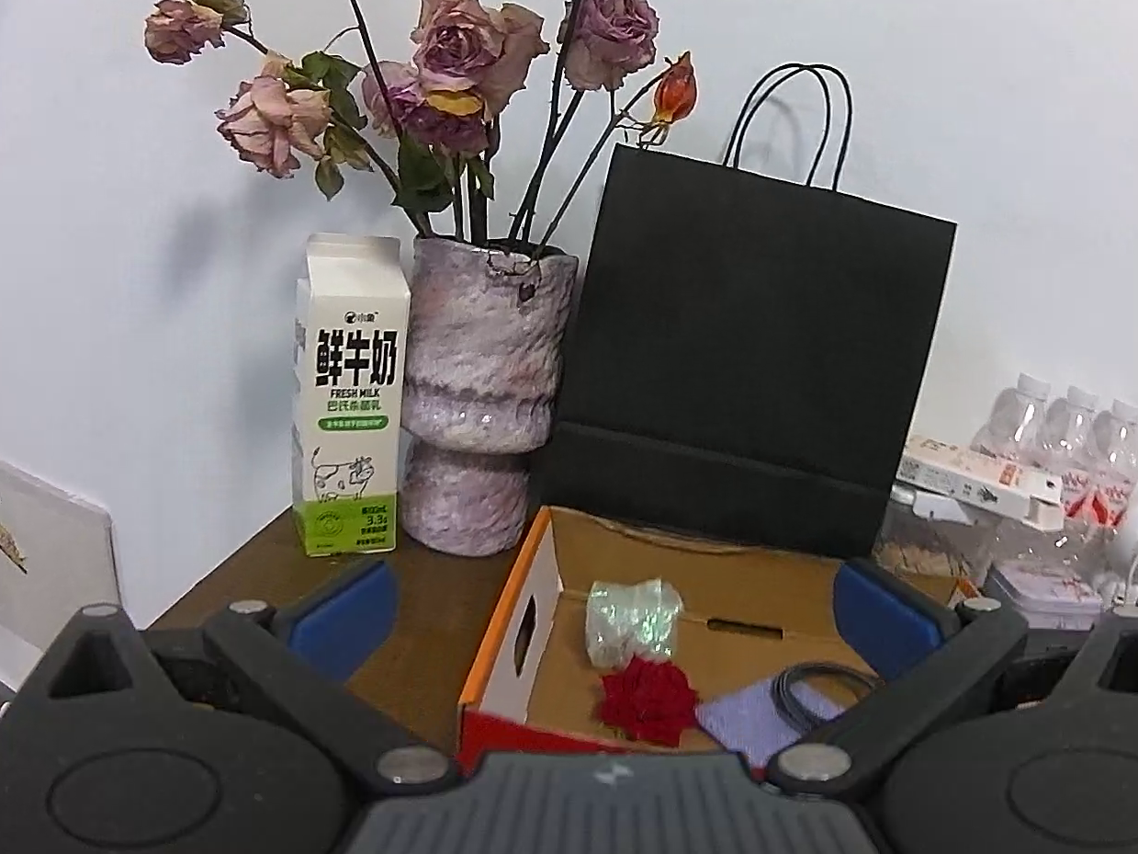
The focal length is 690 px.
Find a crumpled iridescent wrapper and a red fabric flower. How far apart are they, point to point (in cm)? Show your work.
Crumpled iridescent wrapper: pixel (631, 618), depth: about 39.7 cm
Red fabric flower: pixel (647, 699), depth: about 36.1 cm
Offset across the image: about 3.9 cm
Depth offset = 39.7 - 36.1 = 3.6 cm
Total distance = sqrt(offset across the image^2 + depth offset^2) = sqrt(3.9^2 + 3.6^2) = 5.3 cm
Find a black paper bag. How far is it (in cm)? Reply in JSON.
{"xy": [758, 372], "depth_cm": 47.7}
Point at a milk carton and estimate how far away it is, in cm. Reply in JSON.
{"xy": [351, 400], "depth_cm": 45.8}
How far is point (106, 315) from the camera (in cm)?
63.2
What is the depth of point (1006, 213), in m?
0.536
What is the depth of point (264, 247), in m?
0.600
